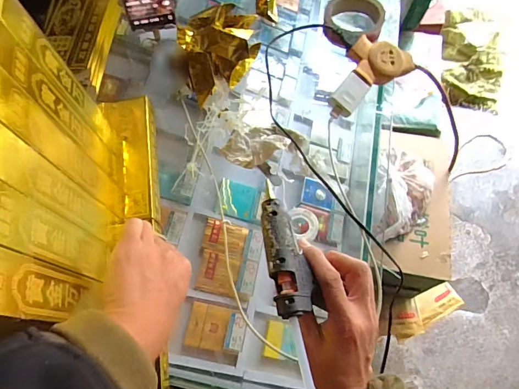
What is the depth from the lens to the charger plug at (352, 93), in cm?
53.3
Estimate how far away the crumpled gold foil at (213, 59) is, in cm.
57.8
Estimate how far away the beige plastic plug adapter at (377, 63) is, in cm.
54.7
